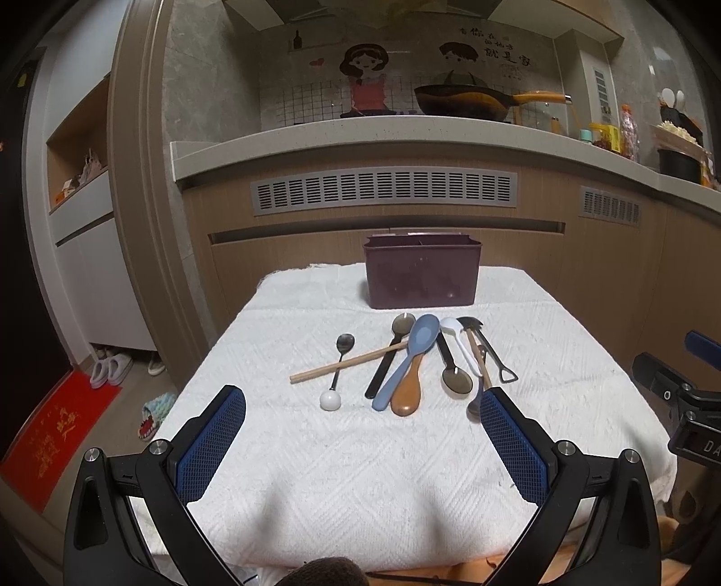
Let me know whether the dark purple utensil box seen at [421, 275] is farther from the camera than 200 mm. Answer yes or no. Yes.
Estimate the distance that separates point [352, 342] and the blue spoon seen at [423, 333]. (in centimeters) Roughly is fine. Around 10 cm.
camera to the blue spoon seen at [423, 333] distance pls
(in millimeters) Around 349 mm.
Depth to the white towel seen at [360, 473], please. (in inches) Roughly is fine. Around 8 in.
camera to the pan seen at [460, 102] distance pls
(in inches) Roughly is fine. Around 23 in.
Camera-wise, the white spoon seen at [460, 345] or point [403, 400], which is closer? Point [403, 400].
